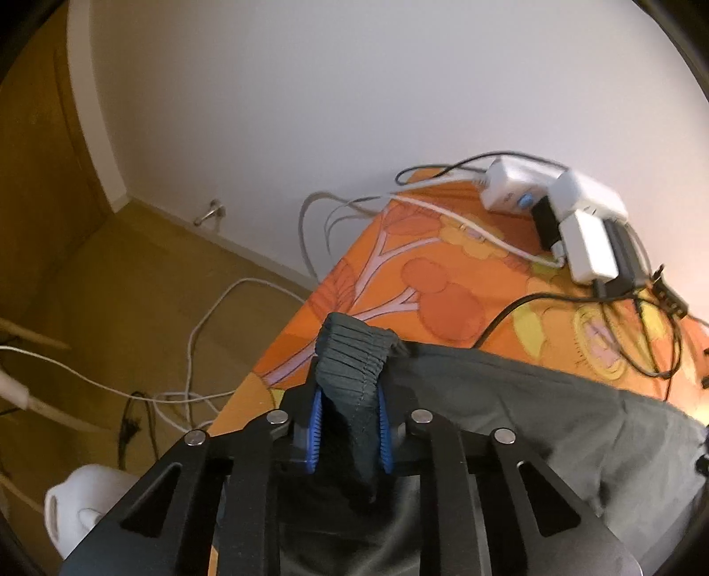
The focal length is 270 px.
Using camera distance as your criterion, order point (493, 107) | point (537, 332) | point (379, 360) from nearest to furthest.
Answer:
1. point (379, 360)
2. point (537, 332)
3. point (493, 107)

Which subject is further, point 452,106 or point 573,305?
point 452,106

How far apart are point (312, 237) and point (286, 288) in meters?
0.155

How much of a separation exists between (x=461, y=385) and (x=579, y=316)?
0.371ft

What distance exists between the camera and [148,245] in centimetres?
61.9

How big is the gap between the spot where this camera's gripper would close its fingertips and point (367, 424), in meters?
0.040

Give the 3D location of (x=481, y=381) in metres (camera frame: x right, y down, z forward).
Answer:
(0.061, 0.042, 0.115)

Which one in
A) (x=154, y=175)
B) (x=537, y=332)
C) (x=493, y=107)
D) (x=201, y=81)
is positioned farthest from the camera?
(x=154, y=175)

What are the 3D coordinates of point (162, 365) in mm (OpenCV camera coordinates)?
(-377, 143, 429)

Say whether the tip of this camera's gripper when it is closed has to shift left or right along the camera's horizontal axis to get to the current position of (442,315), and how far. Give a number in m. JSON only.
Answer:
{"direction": "right", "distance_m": 0.049}

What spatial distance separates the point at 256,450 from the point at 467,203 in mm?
230

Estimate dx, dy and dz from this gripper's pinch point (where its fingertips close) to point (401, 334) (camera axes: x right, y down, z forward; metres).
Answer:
(0.025, -0.014, 0.007)

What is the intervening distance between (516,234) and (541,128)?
0.121m

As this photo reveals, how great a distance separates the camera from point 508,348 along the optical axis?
129 mm

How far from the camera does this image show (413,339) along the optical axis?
13.6cm

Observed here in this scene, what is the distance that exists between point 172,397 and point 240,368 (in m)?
0.153

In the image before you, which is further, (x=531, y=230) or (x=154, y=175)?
(x=154, y=175)

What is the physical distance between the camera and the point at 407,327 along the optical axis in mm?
140

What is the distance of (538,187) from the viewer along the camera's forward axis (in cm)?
16.9

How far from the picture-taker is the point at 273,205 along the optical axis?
1.439 feet

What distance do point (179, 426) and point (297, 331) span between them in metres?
0.416

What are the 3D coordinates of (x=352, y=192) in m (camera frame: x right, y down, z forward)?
(-0.002, -0.135, 0.349)

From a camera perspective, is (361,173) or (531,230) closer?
(531,230)

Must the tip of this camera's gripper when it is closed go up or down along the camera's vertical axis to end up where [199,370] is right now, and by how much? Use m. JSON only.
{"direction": "down", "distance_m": 0.109}

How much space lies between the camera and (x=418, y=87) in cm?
21.2

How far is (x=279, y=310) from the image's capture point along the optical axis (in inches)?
20.68

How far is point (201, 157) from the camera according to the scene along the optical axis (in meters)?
0.430
